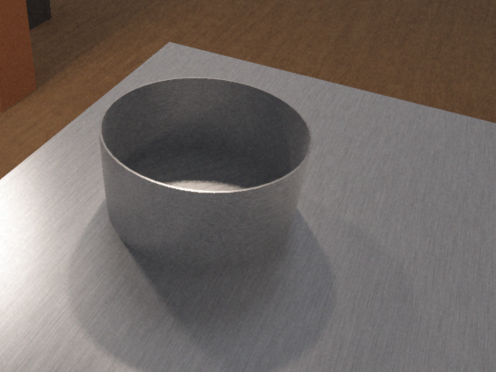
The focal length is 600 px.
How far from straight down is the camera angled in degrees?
53°
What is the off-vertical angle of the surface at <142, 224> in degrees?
3°
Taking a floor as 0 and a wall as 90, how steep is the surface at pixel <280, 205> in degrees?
88°
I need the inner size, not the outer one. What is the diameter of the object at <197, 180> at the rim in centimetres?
24 cm
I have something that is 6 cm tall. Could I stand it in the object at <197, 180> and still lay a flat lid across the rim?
yes
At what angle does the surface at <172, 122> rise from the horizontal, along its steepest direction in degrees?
87°
